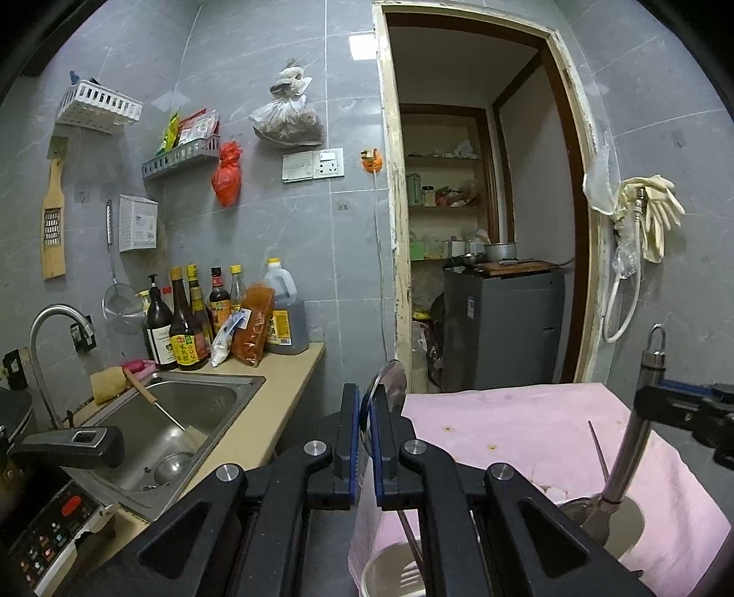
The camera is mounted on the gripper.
Prompt: Distance from camera: which is greater, the surface at <493, 291> or the surface at <194, 309>?
Response: The surface at <493, 291>

Prompt: How far away from the viewer does the surface at <430, 131> sit (inches)?
Response: Around 69.1 inches

Prompt: Say which is nearer to the lens: the surface at <538, 364> or the surface at <369, 271>.
Response: The surface at <369, 271>

Prompt: What's the z-distance of the surface at <291, 432> from the camera (inches)?
Response: Around 34.5 inches

